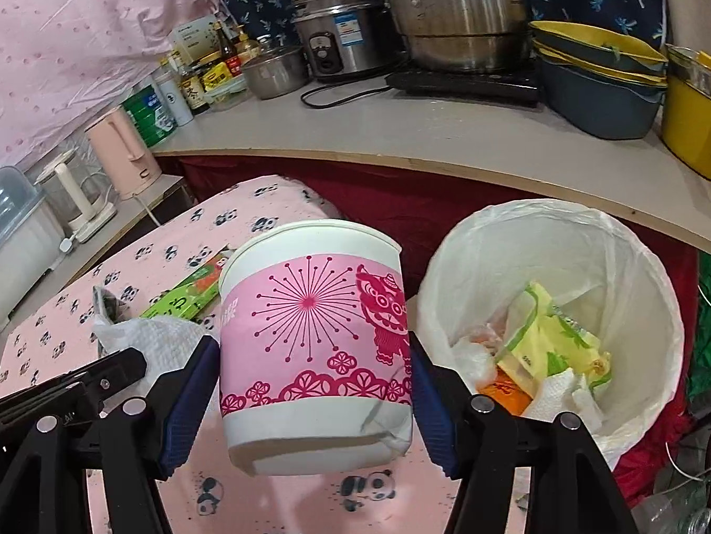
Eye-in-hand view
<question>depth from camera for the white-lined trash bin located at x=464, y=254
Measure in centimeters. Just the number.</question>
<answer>28.1</answer>
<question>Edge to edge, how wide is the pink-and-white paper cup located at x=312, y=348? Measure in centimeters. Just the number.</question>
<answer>6.4</answer>
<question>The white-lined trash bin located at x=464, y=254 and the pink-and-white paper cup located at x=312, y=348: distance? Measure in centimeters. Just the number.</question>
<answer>24.0</answer>
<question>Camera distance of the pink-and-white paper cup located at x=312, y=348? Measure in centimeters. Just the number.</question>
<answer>9.4</answer>
